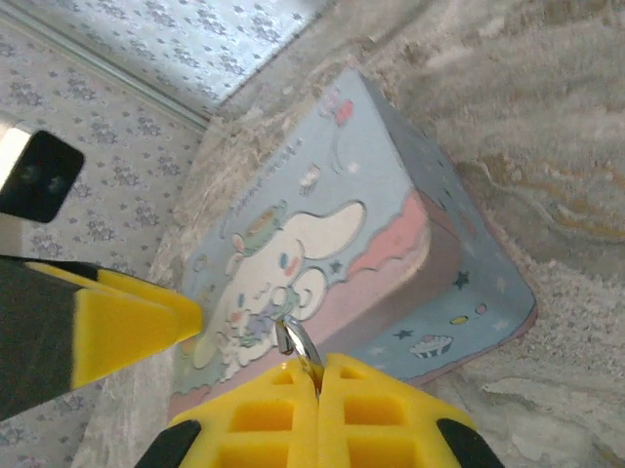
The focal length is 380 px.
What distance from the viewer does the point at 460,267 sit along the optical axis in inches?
4.57

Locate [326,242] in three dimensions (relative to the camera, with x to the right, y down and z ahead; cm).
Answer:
(0.5, 0.3, 14.5)

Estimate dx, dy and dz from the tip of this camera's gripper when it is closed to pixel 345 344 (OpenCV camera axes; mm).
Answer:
(9, 2, 35)

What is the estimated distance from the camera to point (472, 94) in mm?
224

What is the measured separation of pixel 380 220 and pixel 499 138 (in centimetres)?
11.1

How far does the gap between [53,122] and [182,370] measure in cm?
65.9

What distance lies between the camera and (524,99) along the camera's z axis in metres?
0.192

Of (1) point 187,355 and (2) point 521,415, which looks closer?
(2) point 521,415

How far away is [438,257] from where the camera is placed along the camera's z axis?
109mm

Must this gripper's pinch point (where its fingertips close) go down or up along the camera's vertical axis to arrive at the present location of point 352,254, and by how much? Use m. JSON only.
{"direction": "up", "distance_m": 0.028}

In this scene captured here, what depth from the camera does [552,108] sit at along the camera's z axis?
0.586ft

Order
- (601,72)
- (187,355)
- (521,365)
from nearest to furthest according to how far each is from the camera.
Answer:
1. (521,365)
2. (601,72)
3. (187,355)

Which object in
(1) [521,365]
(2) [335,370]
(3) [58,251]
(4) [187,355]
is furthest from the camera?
(3) [58,251]

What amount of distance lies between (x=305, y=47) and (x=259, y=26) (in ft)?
0.374

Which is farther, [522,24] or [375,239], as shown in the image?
[522,24]

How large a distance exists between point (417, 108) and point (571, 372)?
185 millimetres

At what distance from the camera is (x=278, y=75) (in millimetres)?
532

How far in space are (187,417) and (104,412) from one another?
60.5 centimetres

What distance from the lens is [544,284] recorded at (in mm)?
150

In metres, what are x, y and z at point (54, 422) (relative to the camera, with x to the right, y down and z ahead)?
(-0.428, 0.311, 0.620)

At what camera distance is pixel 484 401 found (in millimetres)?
151

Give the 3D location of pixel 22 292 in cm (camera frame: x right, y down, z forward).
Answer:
(-10.4, 2.1, 13.4)

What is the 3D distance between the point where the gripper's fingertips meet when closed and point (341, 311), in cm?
3.2

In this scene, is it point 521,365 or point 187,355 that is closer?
point 521,365

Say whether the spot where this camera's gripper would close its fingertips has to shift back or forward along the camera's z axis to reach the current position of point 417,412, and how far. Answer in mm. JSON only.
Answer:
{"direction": "back", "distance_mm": 28}

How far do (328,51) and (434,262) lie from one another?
1.249 ft

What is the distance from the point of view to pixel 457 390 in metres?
0.161
